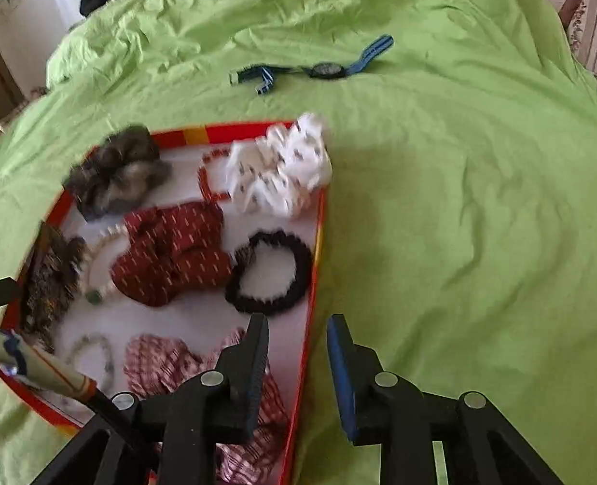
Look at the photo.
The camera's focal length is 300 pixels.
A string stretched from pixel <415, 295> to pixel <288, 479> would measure 124 millimetres.
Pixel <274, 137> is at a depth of 208 millimetres.
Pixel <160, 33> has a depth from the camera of 396 millimetres.
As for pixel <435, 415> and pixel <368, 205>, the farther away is pixel <368, 205>.
